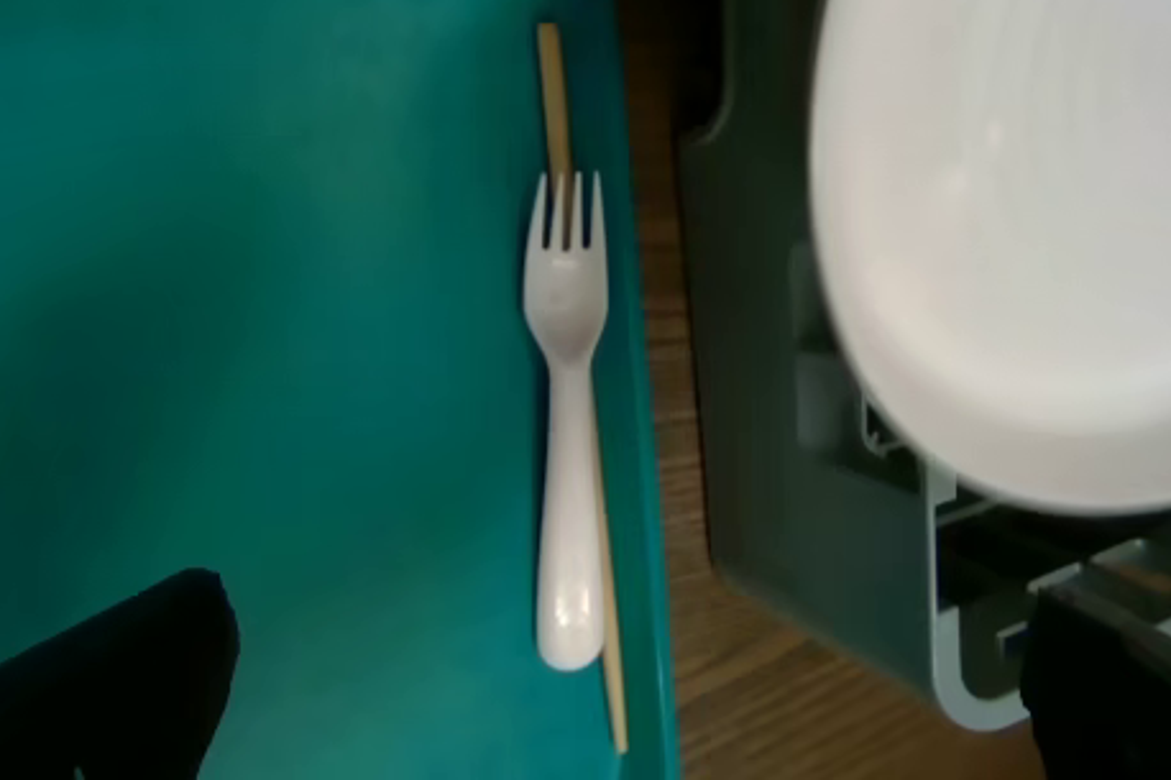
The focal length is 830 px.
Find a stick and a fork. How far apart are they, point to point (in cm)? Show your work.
Stick: pixel (553, 90), depth ≈ 24.7 cm
Fork: pixel (563, 407), depth ≈ 25.6 cm
Difference in the image plane ≈ 9.5 cm
Depth difference = 25.6 − 24.7 = 0.9 cm
Total distance = √(difference in the image plane² + depth difference²) = √(9.5² + 0.9²) = 9.5 cm
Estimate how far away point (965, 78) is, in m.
0.145
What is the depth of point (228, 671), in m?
0.095
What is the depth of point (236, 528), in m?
0.228
